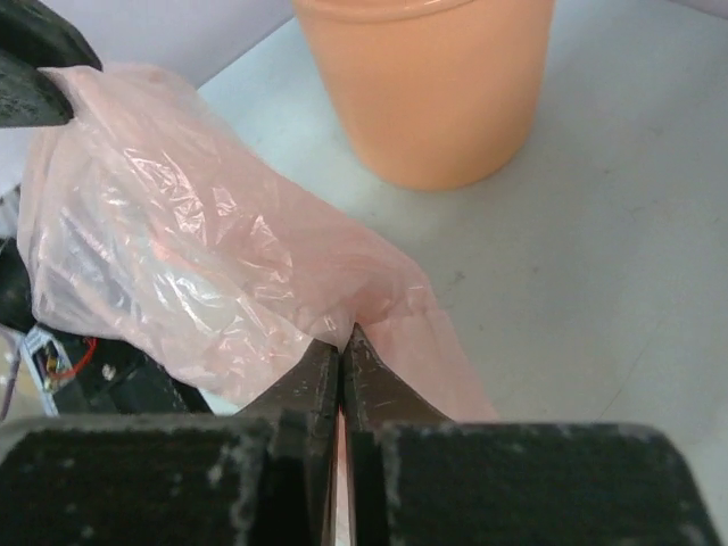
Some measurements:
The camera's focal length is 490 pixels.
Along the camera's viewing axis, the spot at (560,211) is 49 cm out.
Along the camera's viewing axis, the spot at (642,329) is 42 cm out.
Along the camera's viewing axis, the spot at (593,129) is 52 cm out.
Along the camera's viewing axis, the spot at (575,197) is 49 cm out.
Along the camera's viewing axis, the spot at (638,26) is 58 cm out.
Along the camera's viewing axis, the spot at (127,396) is 50 cm out.
